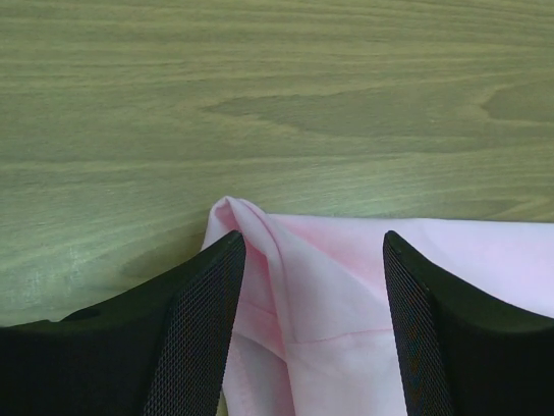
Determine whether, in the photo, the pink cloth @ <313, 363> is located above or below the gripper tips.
Below
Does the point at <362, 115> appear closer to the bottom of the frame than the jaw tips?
No
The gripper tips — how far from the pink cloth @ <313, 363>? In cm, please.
Approximately 5.7 centimetres
